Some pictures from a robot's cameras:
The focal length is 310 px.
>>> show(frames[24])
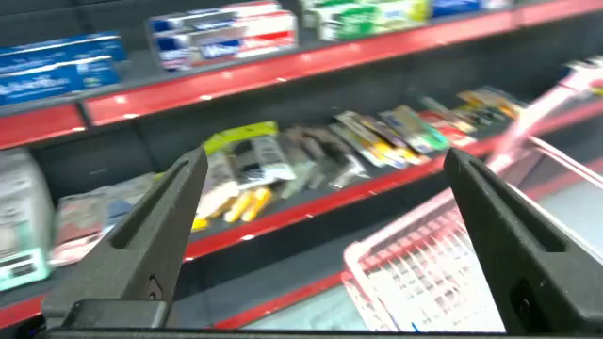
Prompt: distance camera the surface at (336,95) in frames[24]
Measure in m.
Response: 1.010 m.

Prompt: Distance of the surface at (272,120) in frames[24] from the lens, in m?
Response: 0.978 m.

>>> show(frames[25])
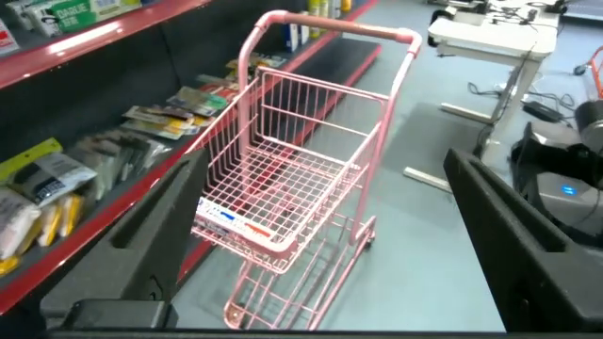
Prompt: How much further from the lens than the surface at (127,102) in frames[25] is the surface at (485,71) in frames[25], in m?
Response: 1.081 m.

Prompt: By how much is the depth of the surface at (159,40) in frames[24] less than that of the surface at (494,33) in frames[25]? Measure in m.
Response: 0.590 m.

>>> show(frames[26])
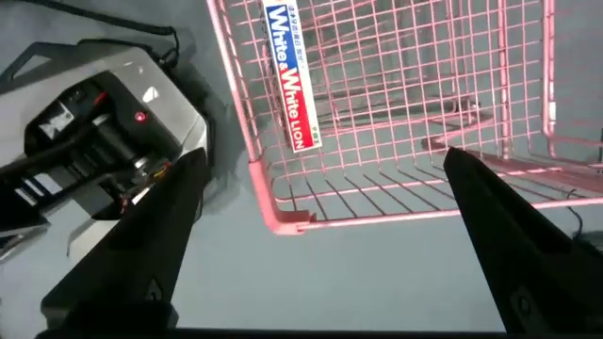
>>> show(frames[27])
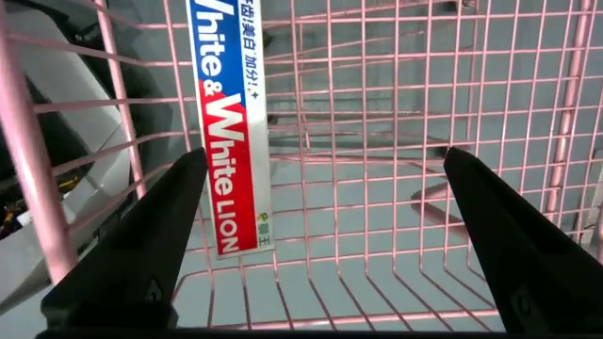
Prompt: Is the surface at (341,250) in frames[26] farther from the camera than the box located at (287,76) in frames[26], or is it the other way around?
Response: The surface at (341,250) in frames[26].

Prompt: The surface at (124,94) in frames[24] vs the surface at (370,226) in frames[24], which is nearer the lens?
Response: The surface at (124,94) in frames[24].

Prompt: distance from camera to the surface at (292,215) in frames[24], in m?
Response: 0.834 m.

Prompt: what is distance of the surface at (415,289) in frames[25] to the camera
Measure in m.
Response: 1.174 m.

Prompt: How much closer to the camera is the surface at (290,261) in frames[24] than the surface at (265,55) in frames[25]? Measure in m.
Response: 0.334 m.

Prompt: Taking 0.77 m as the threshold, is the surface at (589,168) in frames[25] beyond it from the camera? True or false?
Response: True.

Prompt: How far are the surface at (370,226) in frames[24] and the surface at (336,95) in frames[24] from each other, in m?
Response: 0.519 m.

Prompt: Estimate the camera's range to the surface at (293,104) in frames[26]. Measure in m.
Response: 0.346 m.

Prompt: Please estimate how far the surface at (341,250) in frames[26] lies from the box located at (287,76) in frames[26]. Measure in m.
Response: 0.872 m.

